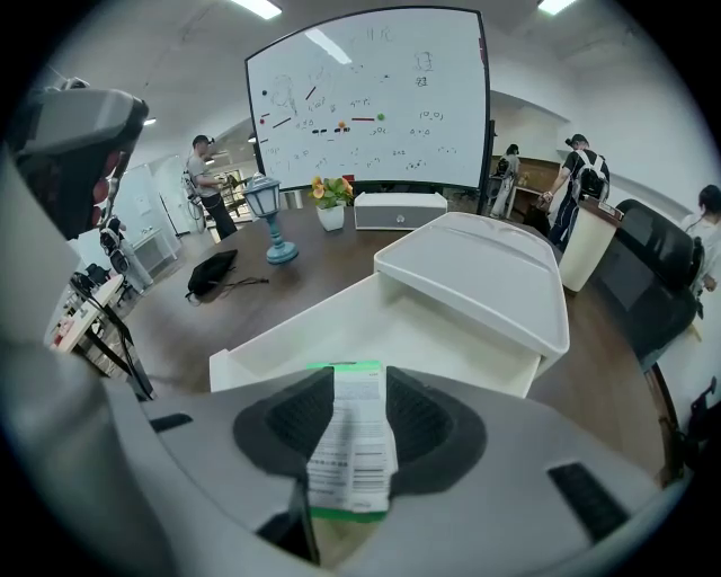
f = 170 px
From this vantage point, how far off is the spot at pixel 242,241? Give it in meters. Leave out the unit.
0.497
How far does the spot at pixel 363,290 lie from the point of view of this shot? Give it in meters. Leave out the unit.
0.173
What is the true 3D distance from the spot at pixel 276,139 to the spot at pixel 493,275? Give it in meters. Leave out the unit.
1.126
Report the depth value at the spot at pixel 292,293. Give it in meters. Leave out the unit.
0.273
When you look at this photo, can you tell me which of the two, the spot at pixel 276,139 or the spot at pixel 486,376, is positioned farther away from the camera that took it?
spot at pixel 276,139
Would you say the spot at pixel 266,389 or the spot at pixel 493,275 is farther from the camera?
spot at pixel 493,275
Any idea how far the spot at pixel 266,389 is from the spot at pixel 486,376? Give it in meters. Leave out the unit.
0.173
